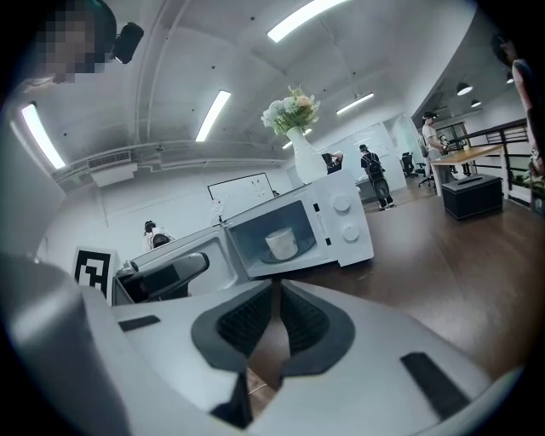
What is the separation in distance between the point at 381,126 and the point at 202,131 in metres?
5.45

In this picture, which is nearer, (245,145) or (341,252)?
(341,252)

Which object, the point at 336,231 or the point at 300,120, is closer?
the point at 336,231

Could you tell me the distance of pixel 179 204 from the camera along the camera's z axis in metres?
2.76

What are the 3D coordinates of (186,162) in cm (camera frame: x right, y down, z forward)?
(-216.5, -134.4, 262.5)

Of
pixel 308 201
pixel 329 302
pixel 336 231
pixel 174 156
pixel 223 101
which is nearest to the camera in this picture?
pixel 329 302

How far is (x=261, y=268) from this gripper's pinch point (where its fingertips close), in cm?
37.3

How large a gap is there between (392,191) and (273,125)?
5.34 meters

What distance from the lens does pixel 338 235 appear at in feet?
1.02

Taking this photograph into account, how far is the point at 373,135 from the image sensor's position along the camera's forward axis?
134.99 inches

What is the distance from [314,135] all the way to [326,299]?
19.259 ft

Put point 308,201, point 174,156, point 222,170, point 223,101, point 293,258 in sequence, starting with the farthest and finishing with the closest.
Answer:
point 222,170
point 174,156
point 223,101
point 293,258
point 308,201

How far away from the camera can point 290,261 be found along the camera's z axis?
41.6 cm

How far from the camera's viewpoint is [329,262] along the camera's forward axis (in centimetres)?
38.6

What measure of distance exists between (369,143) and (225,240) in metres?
5.45

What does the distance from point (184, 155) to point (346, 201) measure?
382.3 cm

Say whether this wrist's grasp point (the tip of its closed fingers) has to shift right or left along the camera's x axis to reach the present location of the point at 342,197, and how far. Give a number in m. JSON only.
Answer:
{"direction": "right", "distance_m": 0.162}

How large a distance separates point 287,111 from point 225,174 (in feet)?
12.99

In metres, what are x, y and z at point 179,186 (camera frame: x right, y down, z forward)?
(-2.465, -0.809, 2.816)

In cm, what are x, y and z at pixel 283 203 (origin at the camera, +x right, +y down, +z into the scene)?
(2.5, -4.2, 37.0)

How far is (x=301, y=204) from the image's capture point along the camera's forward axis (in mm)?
383

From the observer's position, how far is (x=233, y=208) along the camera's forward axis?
7.140 feet

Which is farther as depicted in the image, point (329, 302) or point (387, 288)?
point (387, 288)

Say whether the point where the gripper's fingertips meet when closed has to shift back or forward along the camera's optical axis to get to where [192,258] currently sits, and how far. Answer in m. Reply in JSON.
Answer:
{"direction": "forward", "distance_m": 0.026}

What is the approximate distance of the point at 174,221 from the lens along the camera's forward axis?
262.1cm

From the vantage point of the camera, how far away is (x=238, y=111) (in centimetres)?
287.3

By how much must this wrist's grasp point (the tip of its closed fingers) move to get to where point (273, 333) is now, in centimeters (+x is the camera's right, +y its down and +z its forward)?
(0.4, 18.6, 10.6)
